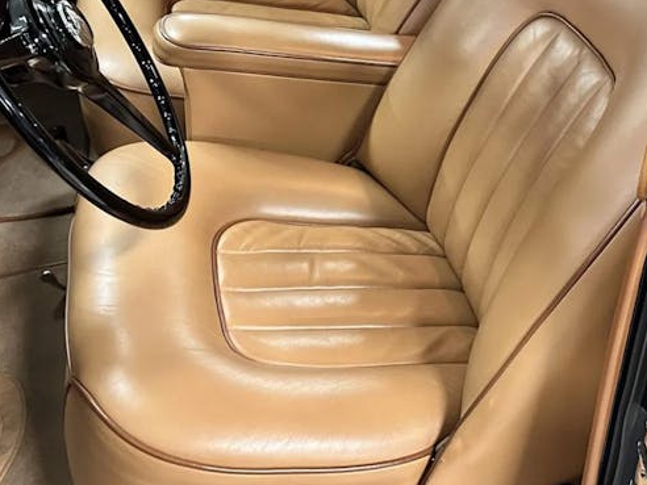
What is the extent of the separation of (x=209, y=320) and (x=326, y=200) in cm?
36

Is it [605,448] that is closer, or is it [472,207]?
[605,448]

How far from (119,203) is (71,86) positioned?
214mm

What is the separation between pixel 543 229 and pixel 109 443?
546 millimetres

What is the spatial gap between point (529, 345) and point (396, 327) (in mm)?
344

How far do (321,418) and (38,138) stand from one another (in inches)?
17.9

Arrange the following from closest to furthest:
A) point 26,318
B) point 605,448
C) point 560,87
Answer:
1. point 605,448
2. point 560,87
3. point 26,318

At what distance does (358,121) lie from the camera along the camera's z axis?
1.73m

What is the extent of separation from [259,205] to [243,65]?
27cm

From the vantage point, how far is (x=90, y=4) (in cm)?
199

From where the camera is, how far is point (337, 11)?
2117mm

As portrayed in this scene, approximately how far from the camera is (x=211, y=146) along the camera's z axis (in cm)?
164

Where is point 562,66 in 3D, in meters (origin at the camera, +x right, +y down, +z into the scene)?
(0.30, -0.22, 1.19)

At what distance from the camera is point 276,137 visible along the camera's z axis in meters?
1.74

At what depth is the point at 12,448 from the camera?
162 cm

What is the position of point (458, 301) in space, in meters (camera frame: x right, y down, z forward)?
(0.20, 0.09, 1.39)

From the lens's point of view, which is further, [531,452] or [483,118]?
[483,118]

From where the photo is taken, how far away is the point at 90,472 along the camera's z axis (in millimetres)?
1190

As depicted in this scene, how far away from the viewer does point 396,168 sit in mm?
1571

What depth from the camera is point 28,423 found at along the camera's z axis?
166 cm

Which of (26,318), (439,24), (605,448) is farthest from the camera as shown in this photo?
(26,318)

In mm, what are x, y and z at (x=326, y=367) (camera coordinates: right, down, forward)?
(6, 157, 1236)
